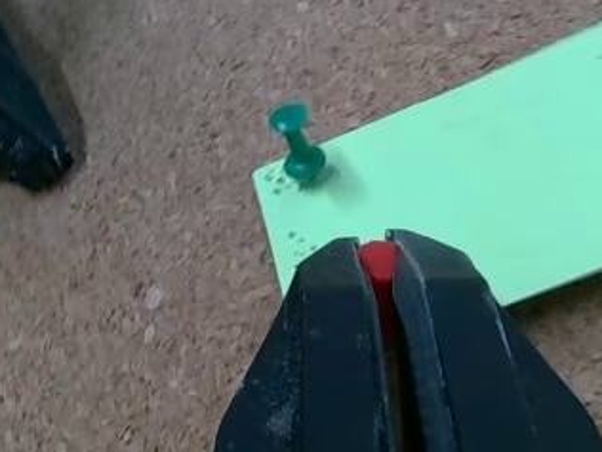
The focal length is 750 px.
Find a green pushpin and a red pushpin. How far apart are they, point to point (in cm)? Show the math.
Green pushpin: pixel (298, 149), depth ≈ 12.8 cm
Red pushpin: pixel (374, 264), depth ≈ 9.6 cm
Difference across the image ≈ 1.9 cm
Depth difference = 12.8 - 9.6 = 3.2 cm
Distance = √(difference across the image² + depth difference²) = √(1.9² + 3.2²) = 3.7 cm
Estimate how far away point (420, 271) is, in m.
0.088
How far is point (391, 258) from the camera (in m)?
0.097
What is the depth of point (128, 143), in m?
0.156
